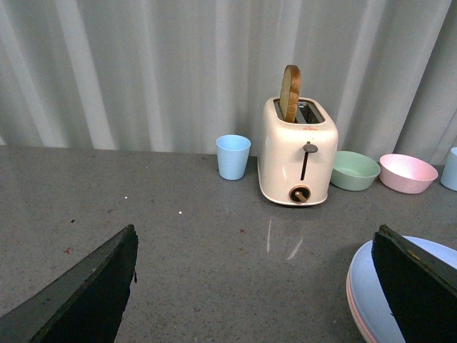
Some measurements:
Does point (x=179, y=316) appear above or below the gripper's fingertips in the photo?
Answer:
Below.
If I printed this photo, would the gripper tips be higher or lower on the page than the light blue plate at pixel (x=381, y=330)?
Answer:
Higher.
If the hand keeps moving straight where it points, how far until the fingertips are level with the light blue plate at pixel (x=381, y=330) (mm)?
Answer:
128 mm.
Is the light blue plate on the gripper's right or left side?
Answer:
Right.
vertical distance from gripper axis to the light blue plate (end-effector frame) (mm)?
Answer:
Down by 269 mm.
